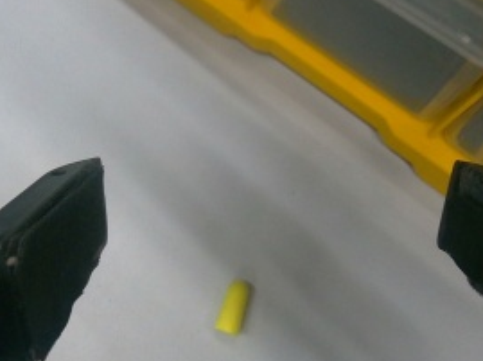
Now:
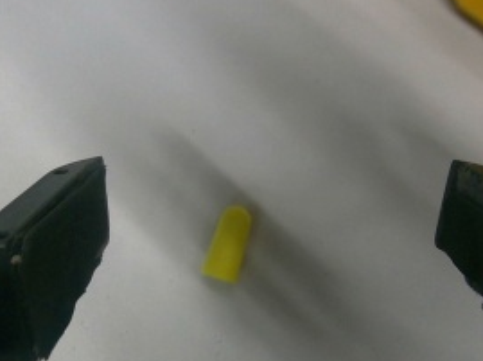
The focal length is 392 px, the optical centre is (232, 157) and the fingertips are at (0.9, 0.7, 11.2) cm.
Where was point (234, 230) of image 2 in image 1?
[236, 295]
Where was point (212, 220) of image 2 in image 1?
[221, 286]
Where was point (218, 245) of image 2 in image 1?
[225, 306]
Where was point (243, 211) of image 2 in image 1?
[242, 282]
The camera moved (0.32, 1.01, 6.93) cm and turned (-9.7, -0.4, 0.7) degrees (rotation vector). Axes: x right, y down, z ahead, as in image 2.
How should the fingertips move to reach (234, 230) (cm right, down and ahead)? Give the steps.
Same point in image 1: (236, 295)
Lens distortion: small
With the camera's turn undone = (236, 295) rotated by (9.7, 0.4, -0.7) degrees = (240, 224)
Disparity in x = 240 - 234 = 6 px, too small to triangulate
Estimated depth ~ 12.9 cm
Right of the camera = (x - centre x) * depth / focal length = (234 - 232) * 12.9 / 392 = 0.1 cm
Down from the camera = (y - centre y) * depth / focal length = (230 - 157) * 12.9 / 392 = 2.4 cm
From the fingertips = (right, down, depth) - fingertips = (0.1, 2.4, 12.9) - (0.9, 0.7, 11.2) = (-0.8, 1.7, 1.7) cm
Between the fingers? no
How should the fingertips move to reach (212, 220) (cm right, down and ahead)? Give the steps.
Same point in image 1: (221, 286)
Lens distortion: small
With the camera's turn undone = (221, 286) rotated by (9.7, 0.4, -0.7) degrees = (225, 216)
Disparity in x = 225 - 212 = 13 px
Pixels from centre = 225 - 232 = -7 px
Depth = (focal length * move right - pixels from centre * move ahead) / disparity = (392 * 0.32 - (-7) * 6.93) / 13 = (125.44 - (-48.51)) / 13 = 173.95 / 13 = 13.4 cm
Right of the camera = (x - centre x) * depth / focal length = (212 - 232) * 13.4 / 392 = -0.7 cm
Down from the camera = (y - centre y) * depth / focal length = (220 - 157) * 13.4 / 392 = 2.2 cm
From the fingertips = (right, down, depth) - fingertips = (-0.7, 2.2, 13.4) - (0.9, 0.7, 11.2) = (-1.6, 1.5, 2.2) cm
Between the fingers? no
